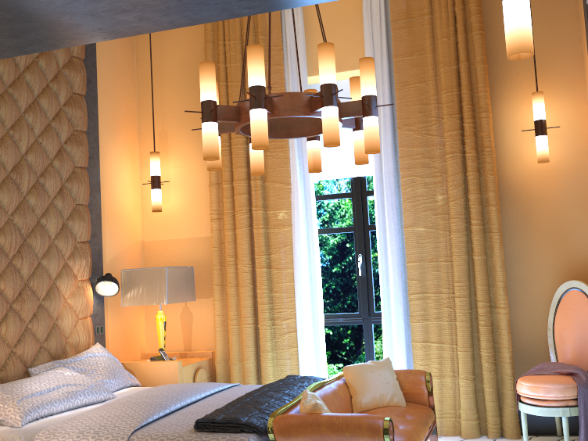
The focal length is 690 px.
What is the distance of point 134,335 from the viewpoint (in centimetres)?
616

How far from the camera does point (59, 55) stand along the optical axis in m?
5.31

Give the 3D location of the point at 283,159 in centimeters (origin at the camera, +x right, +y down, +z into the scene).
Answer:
(-9, -51, 584)

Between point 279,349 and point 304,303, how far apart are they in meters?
0.45

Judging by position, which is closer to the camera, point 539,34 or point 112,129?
point 539,34

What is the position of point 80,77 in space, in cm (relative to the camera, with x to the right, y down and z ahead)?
(-168, -113, 552)

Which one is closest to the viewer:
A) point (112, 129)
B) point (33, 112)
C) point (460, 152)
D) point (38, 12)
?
point (38, 12)

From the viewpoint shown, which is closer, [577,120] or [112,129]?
[577,120]

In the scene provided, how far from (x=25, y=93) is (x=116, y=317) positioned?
2.03 meters

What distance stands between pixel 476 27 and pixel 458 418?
119 inches

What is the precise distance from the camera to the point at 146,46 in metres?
6.51

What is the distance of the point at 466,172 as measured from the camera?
5330mm

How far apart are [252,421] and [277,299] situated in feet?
7.59

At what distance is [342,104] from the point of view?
3875mm

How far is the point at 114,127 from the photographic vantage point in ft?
20.1

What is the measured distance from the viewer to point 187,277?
5853 mm

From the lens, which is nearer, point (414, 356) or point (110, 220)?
point (414, 356)

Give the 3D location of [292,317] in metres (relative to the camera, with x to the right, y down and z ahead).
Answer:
(-0.01, 0.80, 5.75)

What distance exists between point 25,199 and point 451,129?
317cm

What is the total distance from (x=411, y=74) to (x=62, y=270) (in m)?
3.09

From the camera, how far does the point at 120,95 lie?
6243mm

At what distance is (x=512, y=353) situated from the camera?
5.31m

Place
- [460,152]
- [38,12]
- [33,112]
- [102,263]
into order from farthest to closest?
[102,263] > [460,152] > [33,112] > [38,12]
